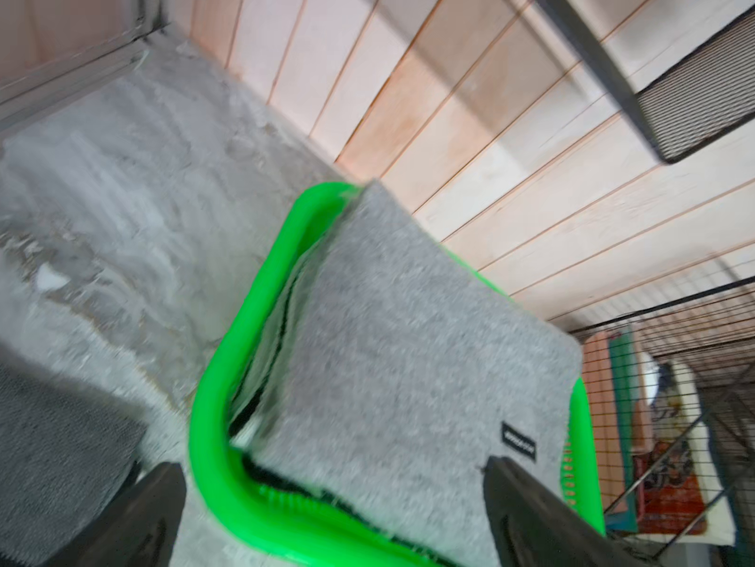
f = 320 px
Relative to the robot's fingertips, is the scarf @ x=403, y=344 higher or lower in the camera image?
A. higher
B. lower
A
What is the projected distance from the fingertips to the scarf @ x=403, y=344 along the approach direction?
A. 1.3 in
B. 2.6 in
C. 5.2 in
C
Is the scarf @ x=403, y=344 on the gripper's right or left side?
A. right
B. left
A
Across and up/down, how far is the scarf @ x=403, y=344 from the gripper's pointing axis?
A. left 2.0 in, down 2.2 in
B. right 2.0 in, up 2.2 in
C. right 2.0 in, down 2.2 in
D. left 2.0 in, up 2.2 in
C
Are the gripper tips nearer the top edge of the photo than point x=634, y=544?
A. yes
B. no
A
